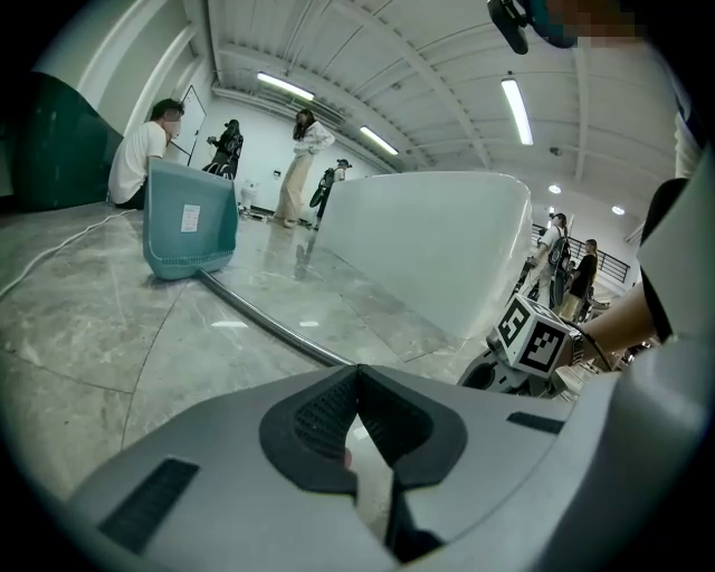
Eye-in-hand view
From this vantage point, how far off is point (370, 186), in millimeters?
Close to 967 mm.

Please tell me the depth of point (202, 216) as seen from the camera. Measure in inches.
12.9 in, roughly.

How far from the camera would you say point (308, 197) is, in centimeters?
Close to 433.4 cm.

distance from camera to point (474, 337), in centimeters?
Maybe 57.9 cm.

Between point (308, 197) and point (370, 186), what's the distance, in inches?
160.3 in or so.

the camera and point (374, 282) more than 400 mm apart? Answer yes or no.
Yes

